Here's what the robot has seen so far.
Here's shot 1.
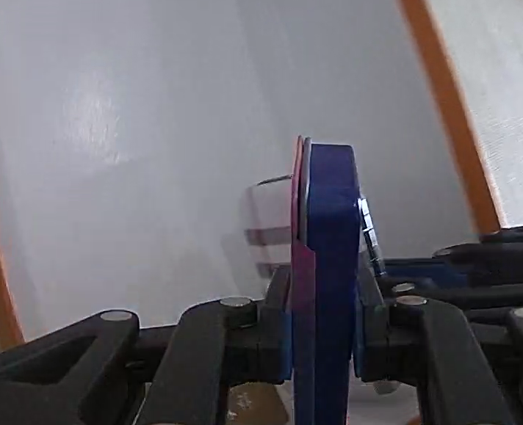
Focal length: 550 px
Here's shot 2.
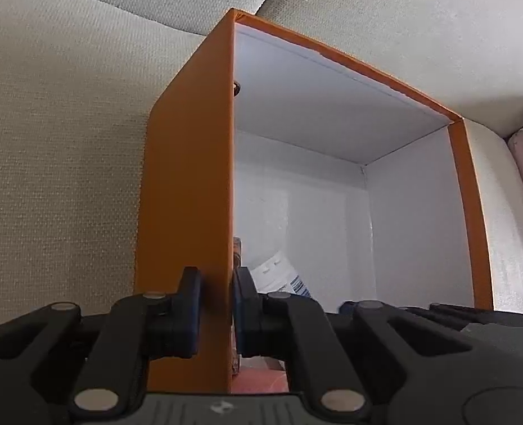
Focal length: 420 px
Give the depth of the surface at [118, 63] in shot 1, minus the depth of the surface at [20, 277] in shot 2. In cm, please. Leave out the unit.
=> 7.2
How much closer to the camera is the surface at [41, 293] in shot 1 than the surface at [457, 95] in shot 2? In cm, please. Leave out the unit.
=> 41.0
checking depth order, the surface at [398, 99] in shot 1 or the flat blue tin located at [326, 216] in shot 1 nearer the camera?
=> flat blue tin located at [326, 216] in shot 1
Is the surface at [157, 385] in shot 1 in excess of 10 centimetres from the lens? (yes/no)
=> no
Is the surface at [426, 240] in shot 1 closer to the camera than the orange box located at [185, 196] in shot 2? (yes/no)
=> no
